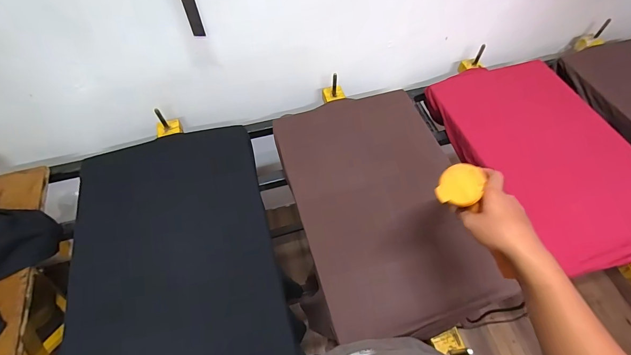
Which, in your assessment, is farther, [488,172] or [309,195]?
[309,195]

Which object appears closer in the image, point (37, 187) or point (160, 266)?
point (160, 266)

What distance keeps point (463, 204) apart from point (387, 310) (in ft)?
0.988

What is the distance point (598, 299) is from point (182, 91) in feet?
6.570

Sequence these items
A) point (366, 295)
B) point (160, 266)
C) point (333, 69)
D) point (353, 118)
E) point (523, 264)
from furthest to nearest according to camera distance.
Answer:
1. point (333, 69)
2. point (353, 118)
3. point (366, 295)
4. point (160, 266)
5. point (523, 264)

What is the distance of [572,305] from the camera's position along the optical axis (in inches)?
14.28

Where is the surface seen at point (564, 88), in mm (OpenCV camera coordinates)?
(748, -269, 920)

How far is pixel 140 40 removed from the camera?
2.609 ft

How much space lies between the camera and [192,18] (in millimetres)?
722

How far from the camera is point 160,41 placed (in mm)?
811

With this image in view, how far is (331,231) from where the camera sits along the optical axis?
728mm

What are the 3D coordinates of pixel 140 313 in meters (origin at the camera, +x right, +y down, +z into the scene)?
(-0.295, 0.230, 0.542)

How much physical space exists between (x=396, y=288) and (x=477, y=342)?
97.0 centimetres

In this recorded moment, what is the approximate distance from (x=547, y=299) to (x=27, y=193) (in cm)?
106.4

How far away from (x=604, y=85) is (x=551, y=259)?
112.2 centimetres

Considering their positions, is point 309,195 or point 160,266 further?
point 309,195

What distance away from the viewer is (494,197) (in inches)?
18.30

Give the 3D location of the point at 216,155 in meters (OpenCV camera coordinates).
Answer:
(-0.226, -0.051, 0.728)

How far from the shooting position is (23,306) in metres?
0.649

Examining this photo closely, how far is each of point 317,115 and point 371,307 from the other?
0.548m

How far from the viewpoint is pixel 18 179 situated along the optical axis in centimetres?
80.1

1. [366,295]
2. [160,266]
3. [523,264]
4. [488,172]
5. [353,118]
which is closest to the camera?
[523,264]

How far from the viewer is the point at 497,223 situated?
0.438 metres
